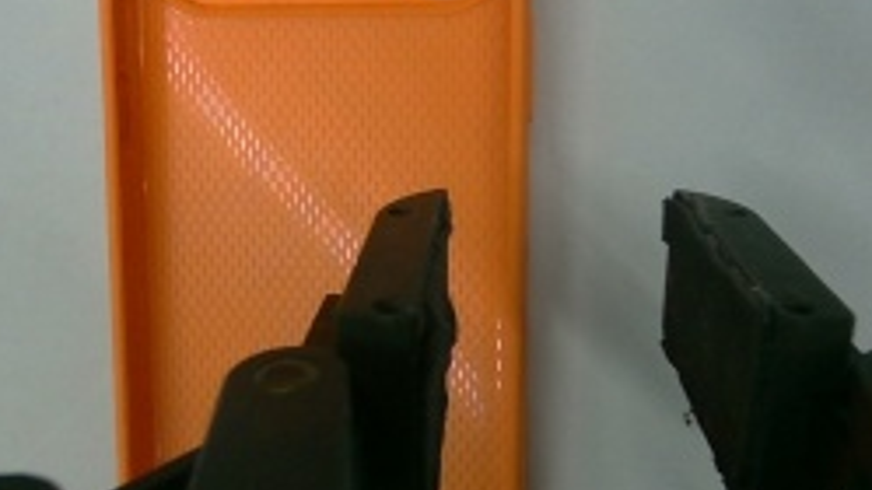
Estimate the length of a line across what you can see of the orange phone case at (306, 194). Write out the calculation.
Actual size ≈ 7.6 cm
Edges: (110, 194), (523, 194)
Size in the image = 523 − 110 = 413 px
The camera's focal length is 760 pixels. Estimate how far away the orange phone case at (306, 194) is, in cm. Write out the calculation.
Depth = focal length × actual size ÷ size in the image = 760 × 7.6 ÷ 413 = 14.0 cm
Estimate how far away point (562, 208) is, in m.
0.141
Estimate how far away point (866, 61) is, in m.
0.134
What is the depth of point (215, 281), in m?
0.148
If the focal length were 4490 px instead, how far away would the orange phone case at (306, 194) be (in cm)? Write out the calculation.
Depth = focal length × actual size ÷ size in the image = 4490 × 7.6 ÷ 413 = 82.6 cm
